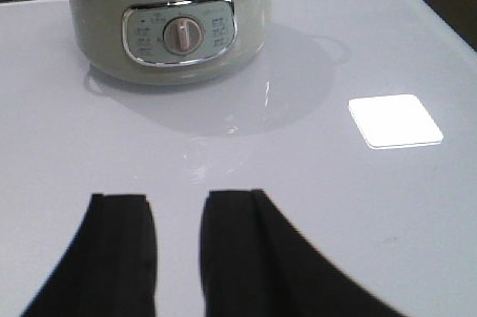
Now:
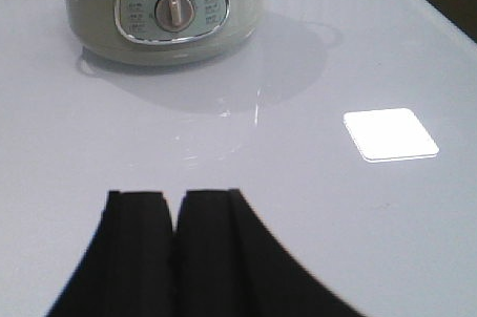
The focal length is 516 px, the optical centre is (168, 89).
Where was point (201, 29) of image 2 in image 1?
[209, 52]
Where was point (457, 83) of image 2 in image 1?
[465, 104]
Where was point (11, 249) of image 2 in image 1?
[24, 283]
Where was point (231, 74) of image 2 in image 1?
[239, 92]
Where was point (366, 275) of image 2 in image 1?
hidden
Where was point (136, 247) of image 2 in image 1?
on the gripper
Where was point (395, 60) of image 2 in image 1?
[403, 78]
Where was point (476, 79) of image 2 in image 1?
out of view
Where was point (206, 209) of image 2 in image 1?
on the gripper
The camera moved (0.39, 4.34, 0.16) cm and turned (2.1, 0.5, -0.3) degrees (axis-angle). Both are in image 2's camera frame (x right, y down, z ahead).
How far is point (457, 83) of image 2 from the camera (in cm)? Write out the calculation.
Same point in image 1: (465, 104)
Lens distortion: small
Corrected for the turn = (465, 104) rotated by (-2.1, -0.5, 0.3) degrees = (459, 124)
Shift in y = 124 - 83 = 41 px
Pixels from centre = 124 - 89 = 35 px
Depth = (focal length * move down - pixels from centre * move ahead) / shift = (516 * 4.34 - 35 * 0.16) / 41 = (2239.44 - 5.6) / 41 = 2233.84 / 41 = 54.5 cm
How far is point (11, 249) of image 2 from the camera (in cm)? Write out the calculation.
Same point in image 1: (24, 283)
Lens distortion: small
Corrected for the turn = (24, 283) rotated by (-2.1, -0.5, 0.3) degrees = (16, 305)
Shift in y = 305 - 249 = 56 px
Pixels from centre = 305 - 89 = 216 px
Depth = (focal length * move down - pixels from centre * move ahead) / shift = (516 * 4.34 - 216 * 0.16) / 56 = (2239.44 - 34.56) / 56 = 2204.88 / 56 = 39.4 cm
